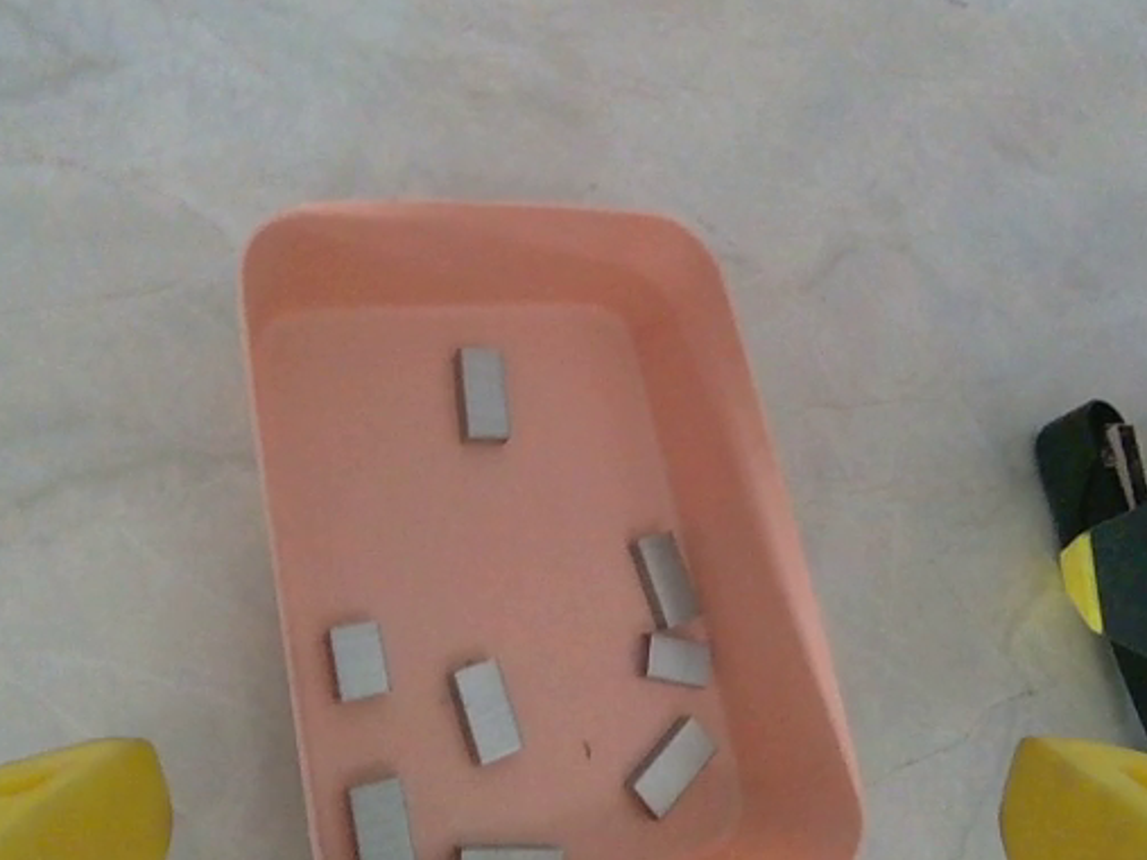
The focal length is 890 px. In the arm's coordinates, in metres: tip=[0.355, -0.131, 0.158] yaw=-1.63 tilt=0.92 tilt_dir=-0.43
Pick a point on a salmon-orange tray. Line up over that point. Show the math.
Salmon-orange tray: at (772, 494)
Where the gripper would land: (329, 798)
Error right in the image ≈ 0.105 m
Error up in the image ≈ 0.076 m
Image right, in the arm's axes = (cos(yaw), sin(yaw)) = (cos(-1.63), sin(-1.63)) = (-0.059, -0.998)
Image up, in the arm's axes = (-sin(yaw), cos(yaw)) = (0.998, -0.059)
Move = error right · image right + error up · image up = 0.105 · (-0.059, -0.998) + 0.076 · (0.998, -0.059) = (0.070, -0.109) m
Goal = tip + move = (0.355, -0.131) + (0.070, -0.109) = (0.425, -0.240) m
Distance to move = √(0.070² + (-0.109)²) = 0.130 m
Lined up to begin with (within 0.02 m)? 0.130 ≥ 0.02, so no
